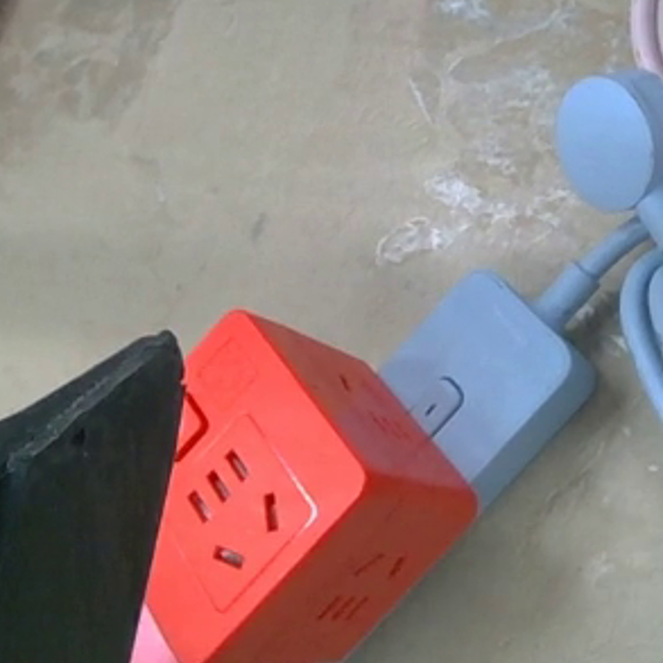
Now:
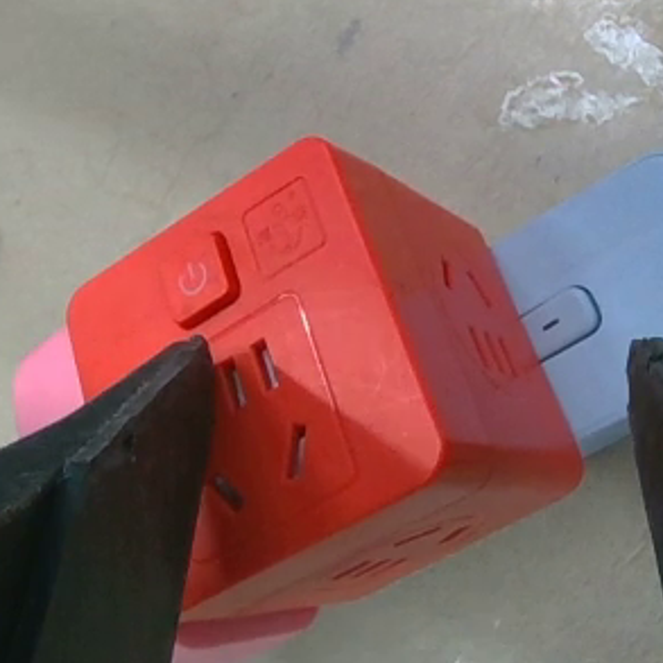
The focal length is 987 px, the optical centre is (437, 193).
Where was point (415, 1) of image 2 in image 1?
[303, 191]
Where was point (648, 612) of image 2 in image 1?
[539, 588]
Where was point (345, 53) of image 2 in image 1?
[258, 239]
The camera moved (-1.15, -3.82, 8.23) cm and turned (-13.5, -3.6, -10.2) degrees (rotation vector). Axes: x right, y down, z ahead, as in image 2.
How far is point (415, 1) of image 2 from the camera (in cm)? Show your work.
Same point in image 1: (303, 191)
Lens distortion: small
Without the rotation = (303, 191) rotated by (13.5, 3.6, 10.2) degrees = (386, -63)
Shift in y = -63 - 1 = -64 px
Pixels from centre = -63 - 193 = -256 px
Depth = (focal length * move down - pixels from centre * move ahead) / shift = (987 * (-3.82) - (-256) * 8.23) / (-64) = (-3770.34 - (-2106.88)) / (-64) = -1663.46 / (-64) = 26.0 cm
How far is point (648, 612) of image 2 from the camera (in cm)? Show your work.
Same point in image 1: (539, 588)
Lens distortion: small
Without the rotation = (539, 588) rotated by (13.5, 3.6, 10.2) degrees = (546, 356)
Shift in y = 356 - 612 = -256 px
Pixels from centre = 356 - 193 = 163 px
Depth = (focal length * move down - pixels from centre * move ahead) / shift = (987 * (-3.82) - 163 * 8.23) / (-256) = (-3770.34 - 1341.49) / (-256) = -5111.83 / (-256) = 20.0 cm
